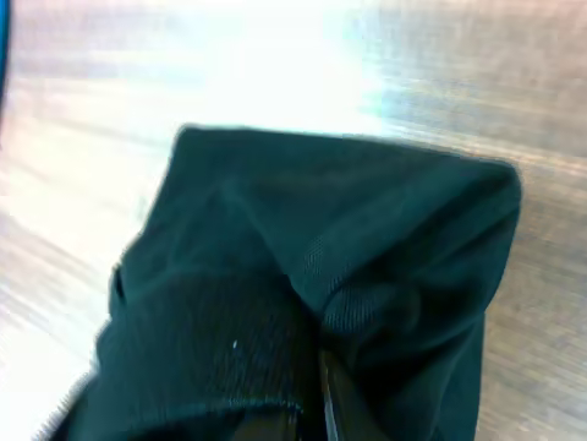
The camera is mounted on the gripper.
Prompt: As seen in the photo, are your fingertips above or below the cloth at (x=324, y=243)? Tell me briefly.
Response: The fingertips appear below the cloth at (x=324, y=243) in the photo.

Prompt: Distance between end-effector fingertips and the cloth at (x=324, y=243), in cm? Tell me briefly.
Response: 5.8cm away.

